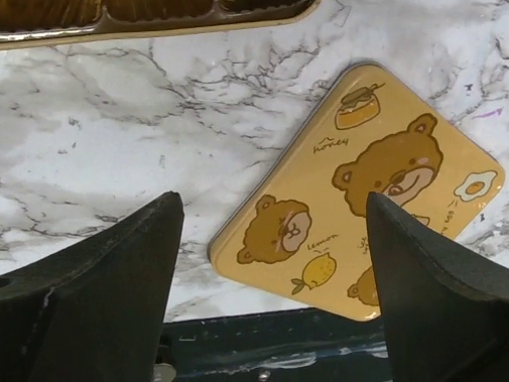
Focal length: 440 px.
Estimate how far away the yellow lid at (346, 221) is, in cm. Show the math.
Actual span ~ 17.9 cm
Opposite edges: (284, 296), (436, 114)
Apparent span = sqrt((436 - 284)**2 + (296 - 114)**2) = 237 px
Depth = focal length * actual span / apparent span = 440 * 17.9 / 237 = 33.2 cm
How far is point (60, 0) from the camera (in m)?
0.171
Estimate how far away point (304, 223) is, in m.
0.313
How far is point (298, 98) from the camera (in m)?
0.271
